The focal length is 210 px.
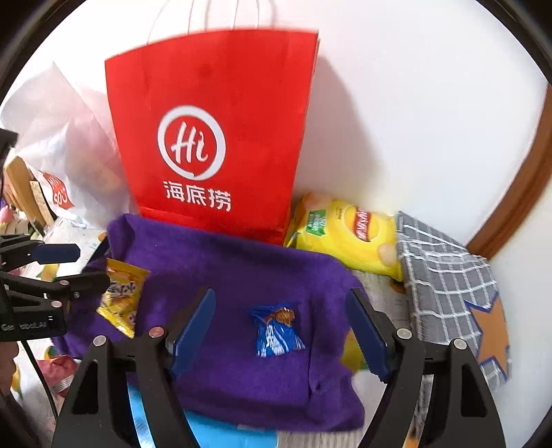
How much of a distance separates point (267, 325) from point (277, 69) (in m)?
0.237

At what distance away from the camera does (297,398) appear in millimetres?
165

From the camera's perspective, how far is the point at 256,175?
20.2 centimetres

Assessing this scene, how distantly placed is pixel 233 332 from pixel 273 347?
48 millimetres

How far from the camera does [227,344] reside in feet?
0.660

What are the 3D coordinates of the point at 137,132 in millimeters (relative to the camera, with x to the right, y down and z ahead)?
(-162, -115, 179)

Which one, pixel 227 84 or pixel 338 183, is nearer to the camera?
pixel 227 84

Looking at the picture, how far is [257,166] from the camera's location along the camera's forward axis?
195 mm

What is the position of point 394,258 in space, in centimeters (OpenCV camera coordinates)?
(16.9, 3.6, 28.2)

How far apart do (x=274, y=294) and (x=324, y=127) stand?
227 mm

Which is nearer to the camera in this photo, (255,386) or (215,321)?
(255,386)

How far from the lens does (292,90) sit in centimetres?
13.8

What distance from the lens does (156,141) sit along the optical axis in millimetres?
188

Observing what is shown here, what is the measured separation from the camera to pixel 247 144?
180 mm

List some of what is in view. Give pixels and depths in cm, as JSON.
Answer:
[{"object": "grey checked cushion", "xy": [449, 275], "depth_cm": 28.2}, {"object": "red paper bag", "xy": [213, 138], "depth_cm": 18.0}, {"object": "white wall", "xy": [414, 103], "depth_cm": 20.4}]

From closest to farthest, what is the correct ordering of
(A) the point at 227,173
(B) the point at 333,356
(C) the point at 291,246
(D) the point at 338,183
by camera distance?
(B) the point at 333,356, (A) the point at 227,173, (C) the point at 291,246, (D) the point at 338,183

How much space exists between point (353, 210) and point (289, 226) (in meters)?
0.103

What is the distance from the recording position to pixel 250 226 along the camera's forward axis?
0.250 metres
